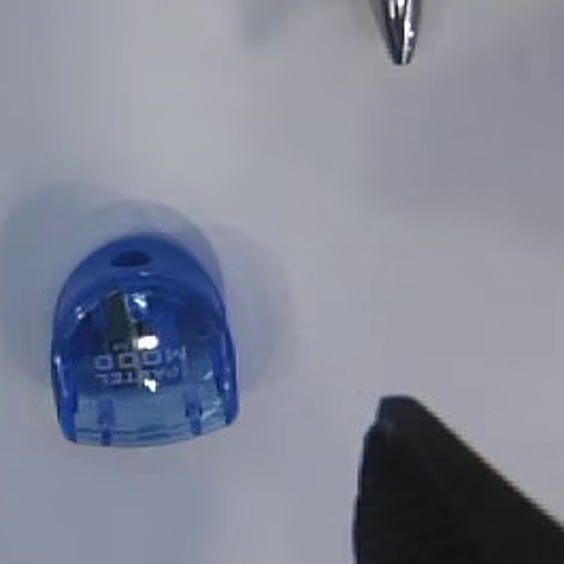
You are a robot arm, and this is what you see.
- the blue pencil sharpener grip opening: 3.4 cm
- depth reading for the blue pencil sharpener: 19.8 cm
